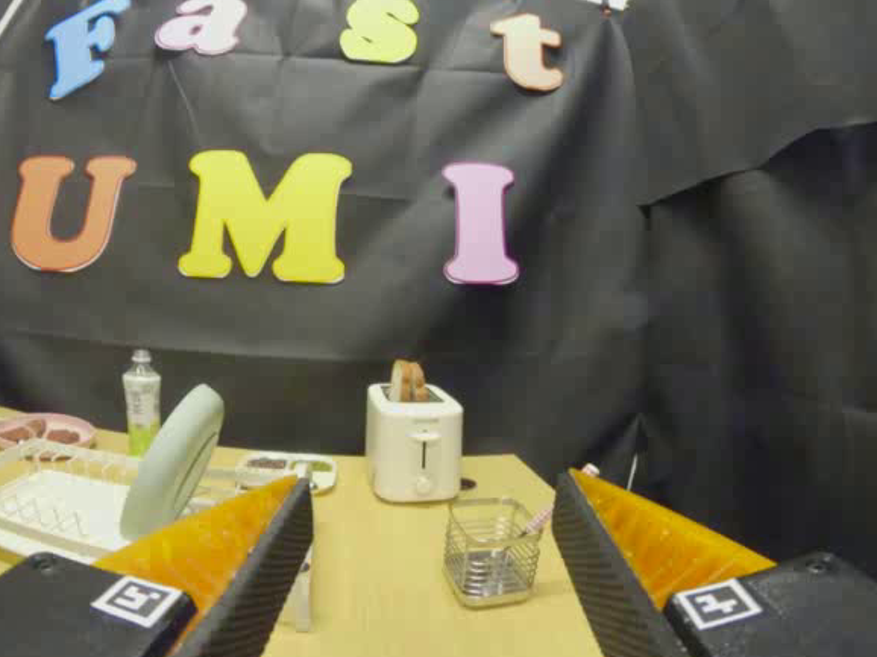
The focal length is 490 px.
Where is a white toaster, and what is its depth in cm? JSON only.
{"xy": [413, 440], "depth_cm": 63.2}
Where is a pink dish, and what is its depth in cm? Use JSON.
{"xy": [43, 427], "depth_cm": 64.2}
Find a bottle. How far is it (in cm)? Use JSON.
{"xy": [141, 404], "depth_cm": 63.5}
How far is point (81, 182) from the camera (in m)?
0.84
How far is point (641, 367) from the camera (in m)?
1.09
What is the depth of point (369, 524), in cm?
54.4
